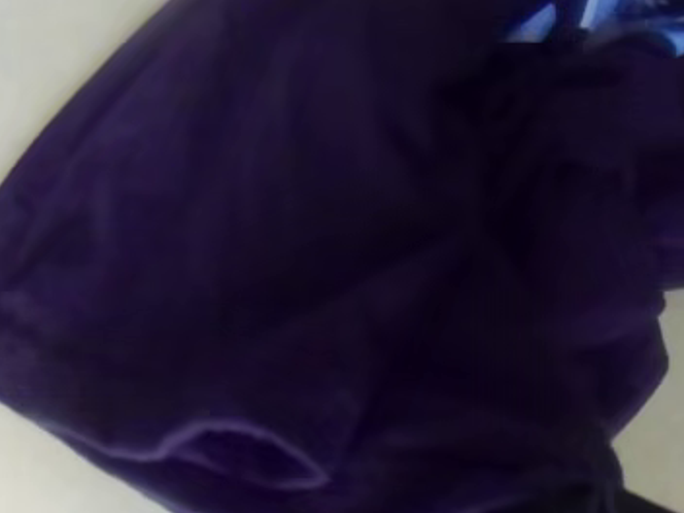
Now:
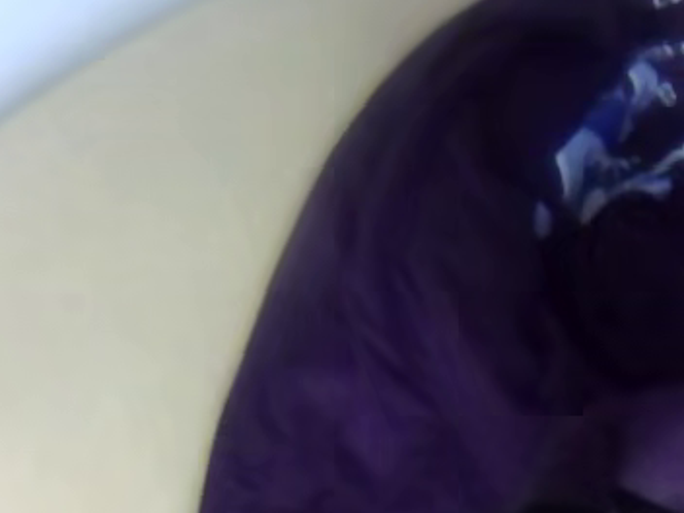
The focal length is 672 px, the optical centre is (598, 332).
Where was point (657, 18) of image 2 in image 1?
out of view
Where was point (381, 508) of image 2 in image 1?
[266, 330]
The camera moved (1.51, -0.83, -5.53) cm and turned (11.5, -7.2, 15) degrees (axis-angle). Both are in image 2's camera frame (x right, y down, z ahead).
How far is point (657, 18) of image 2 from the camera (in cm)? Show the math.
Match in image 1: out of view, so can't triangulate
Estimated depth ≈ 47.2 cm
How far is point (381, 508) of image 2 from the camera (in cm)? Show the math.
Match in image 1: (266, 330)
Lens distortion: too large to triangulate
Estimated depth ≈ 25.6 cm
